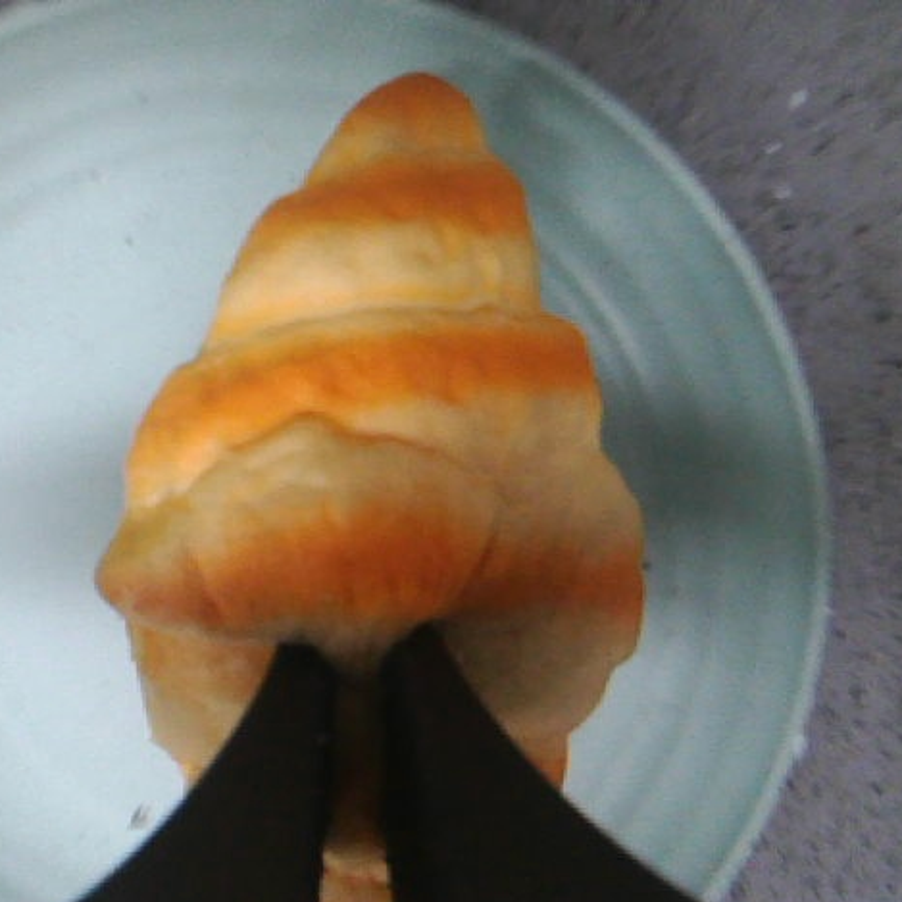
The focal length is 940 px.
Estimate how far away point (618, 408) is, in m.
0.184
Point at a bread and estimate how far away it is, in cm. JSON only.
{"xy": [370, 462], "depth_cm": 10.8}
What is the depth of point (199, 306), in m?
0.174
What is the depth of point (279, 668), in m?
0.102
